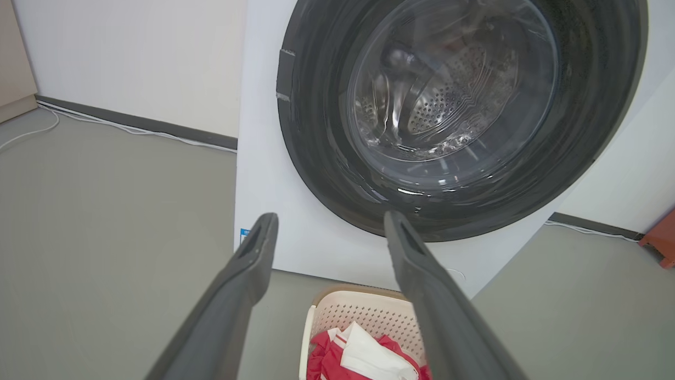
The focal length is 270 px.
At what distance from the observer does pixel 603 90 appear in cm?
33.7

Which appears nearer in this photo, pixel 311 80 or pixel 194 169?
pixel 311 80

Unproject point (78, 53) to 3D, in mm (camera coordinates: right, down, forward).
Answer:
(-806, -424, 763)

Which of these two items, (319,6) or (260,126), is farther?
(260,126)

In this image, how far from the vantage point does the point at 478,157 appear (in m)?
0.448

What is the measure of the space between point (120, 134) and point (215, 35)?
513 millimetres

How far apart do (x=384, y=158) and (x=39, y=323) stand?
667 millimetres

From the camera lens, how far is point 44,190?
64.8 cm

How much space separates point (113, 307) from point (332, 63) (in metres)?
0.591

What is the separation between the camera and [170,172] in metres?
0.815

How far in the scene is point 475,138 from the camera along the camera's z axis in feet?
1.452

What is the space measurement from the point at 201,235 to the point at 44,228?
34.1 centimetres

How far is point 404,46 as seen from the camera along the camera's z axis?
36.1 centimetres

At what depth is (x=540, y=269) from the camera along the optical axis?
2.813ft

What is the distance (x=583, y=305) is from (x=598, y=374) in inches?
8.50

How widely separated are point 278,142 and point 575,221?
1293 millimetres

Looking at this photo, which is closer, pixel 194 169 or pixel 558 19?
pixel 558 19

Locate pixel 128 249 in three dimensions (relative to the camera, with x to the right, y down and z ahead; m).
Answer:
(-0.476, 0.134, 0.591)

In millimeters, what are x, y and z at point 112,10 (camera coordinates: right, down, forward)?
(-631, -501, 685)

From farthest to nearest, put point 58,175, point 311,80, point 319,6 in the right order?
point 58,175
point 311,80
point 319,6

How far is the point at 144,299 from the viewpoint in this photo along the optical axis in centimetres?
51.8

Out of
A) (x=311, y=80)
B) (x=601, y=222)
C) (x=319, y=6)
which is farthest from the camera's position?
(x=601, y=222)

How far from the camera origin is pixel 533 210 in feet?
1.462
